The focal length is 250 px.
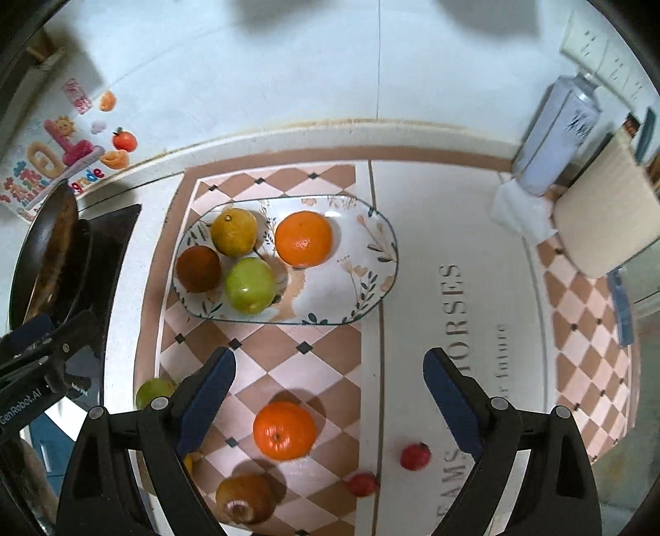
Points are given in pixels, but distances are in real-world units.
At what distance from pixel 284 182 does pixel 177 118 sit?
0.720 feet

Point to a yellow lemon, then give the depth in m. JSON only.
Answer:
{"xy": [234, 232], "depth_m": 0.264}

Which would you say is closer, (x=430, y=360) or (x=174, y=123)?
(x=430, y=360)

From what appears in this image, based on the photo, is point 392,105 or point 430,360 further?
point 392,105

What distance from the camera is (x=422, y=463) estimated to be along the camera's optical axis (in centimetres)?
19.5

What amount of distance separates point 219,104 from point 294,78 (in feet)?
0.390

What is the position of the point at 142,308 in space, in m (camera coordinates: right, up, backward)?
(-0.280, -0.043, -0.306)

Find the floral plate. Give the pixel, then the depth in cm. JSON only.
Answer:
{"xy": [371, 231], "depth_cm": 29.5}

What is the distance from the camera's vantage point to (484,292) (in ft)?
0.896

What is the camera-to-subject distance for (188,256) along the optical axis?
0.258 meters

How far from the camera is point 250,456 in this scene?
231mm

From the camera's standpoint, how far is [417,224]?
1.025ft

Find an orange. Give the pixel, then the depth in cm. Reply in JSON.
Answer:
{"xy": [303, 238], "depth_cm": 25.6}

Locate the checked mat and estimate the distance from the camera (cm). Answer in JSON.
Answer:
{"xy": [289, 363], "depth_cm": 26.7}

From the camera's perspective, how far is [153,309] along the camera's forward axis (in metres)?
0.304

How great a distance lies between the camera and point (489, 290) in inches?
10.76

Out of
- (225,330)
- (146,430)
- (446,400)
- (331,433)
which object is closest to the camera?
(146,430)

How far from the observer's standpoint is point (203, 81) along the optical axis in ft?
0.795

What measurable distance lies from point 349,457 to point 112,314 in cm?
41.3

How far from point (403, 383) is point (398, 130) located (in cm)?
35.1

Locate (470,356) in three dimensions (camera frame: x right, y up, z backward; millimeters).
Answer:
(161, -87, -250)
